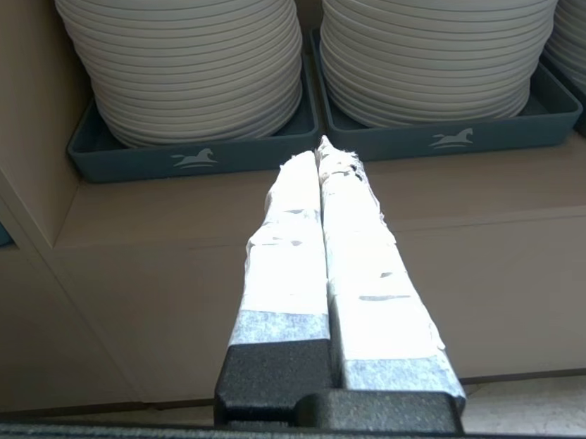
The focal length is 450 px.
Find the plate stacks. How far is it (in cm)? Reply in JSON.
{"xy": [194, 39], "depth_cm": 37.7}
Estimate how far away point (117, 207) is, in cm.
43.3
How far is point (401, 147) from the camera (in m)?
0.436
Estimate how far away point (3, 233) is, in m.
0.396
